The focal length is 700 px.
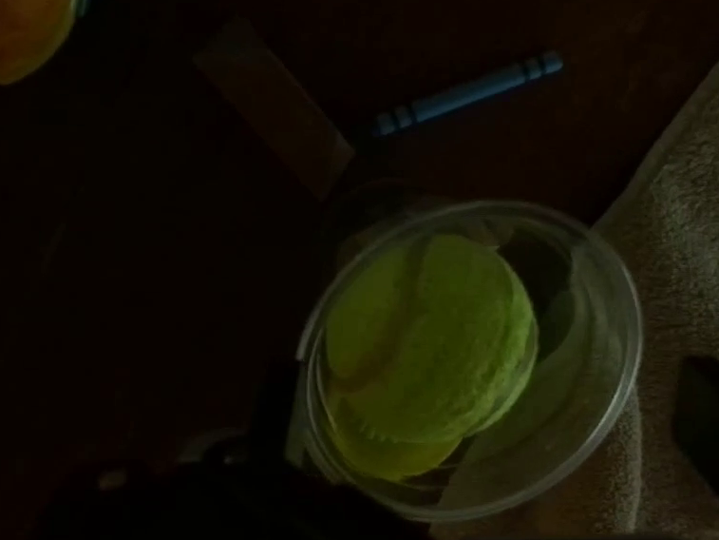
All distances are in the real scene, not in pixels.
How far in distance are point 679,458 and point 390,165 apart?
0.714 ft

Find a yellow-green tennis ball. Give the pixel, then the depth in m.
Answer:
[429,332], 0.184 m

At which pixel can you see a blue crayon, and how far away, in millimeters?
(467, 95), 263 millimeters

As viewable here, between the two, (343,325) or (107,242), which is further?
(107,242)

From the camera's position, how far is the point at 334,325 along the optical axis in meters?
0.193

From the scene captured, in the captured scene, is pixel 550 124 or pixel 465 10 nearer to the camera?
pixel 465 10

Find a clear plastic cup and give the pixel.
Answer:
(572,408)

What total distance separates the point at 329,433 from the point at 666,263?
0.180 meters

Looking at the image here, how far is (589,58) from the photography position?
27.2 centimetres

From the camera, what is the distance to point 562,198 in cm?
29.2

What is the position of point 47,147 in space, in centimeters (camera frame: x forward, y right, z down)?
(24.7, -11.0, -4.3)

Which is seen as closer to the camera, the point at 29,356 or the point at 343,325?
the point at 343,325

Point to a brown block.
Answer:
(277, 107)

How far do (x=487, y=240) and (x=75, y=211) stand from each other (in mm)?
154

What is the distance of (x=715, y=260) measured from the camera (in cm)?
30.8

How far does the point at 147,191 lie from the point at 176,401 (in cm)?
9.1

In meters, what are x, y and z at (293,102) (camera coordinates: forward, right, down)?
(0.237, -0.022, -0.057)

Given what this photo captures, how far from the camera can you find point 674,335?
0.317 metres

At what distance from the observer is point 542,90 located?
273 millimetres

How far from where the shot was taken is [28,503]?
297 mm

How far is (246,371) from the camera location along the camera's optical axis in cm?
29.4
